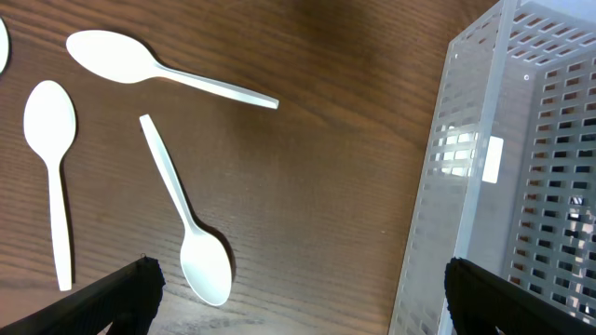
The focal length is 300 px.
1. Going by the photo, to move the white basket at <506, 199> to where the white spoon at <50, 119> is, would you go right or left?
left
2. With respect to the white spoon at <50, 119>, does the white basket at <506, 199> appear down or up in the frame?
down
